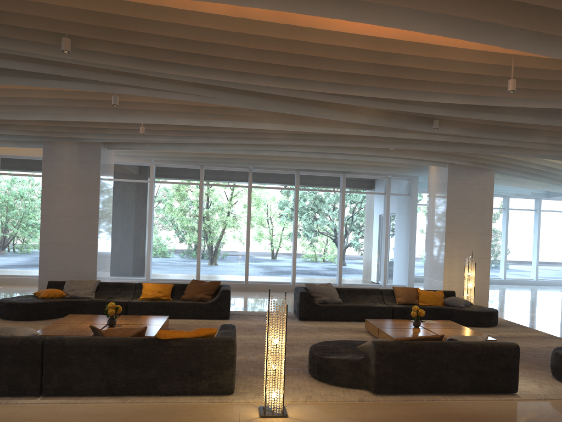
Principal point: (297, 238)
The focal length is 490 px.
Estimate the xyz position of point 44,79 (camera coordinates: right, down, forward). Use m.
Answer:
(-3.33, -2.09, 6.40)

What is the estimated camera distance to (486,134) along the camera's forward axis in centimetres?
839

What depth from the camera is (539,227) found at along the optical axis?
1940cm

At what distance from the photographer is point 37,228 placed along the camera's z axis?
44.1 feet

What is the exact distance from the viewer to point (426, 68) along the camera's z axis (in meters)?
6.01

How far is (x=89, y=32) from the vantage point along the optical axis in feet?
16.6

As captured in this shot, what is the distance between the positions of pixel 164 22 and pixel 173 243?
30.8ft

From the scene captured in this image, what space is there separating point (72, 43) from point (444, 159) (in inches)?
333

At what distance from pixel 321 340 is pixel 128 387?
3.56m

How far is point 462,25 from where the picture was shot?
4343mm

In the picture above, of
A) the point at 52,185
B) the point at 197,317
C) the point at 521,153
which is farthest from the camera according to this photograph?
the point at 52,185

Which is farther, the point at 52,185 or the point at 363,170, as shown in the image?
the point at 363,170

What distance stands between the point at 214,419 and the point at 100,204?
26.7 feet

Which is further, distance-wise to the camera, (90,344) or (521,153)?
(521,153)

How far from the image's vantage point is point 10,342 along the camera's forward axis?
15.5ft

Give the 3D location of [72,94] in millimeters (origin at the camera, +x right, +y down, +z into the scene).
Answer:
(-3666, -2342, 7905)

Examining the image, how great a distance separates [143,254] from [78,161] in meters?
3.62

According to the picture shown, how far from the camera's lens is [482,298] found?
40.7ft

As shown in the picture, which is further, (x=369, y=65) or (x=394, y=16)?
(x=369, y=65)

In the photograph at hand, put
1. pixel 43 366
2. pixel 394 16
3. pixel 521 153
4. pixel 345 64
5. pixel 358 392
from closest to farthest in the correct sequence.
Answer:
pixel 394 16 < pixel 43 366 < pixel 358 392 < pixel 345 64 < pixel 521 153

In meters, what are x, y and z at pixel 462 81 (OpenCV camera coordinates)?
(2.06, -1.98, 6.09)

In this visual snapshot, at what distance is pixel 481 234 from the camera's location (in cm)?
1237

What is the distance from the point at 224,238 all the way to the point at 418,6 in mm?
10793
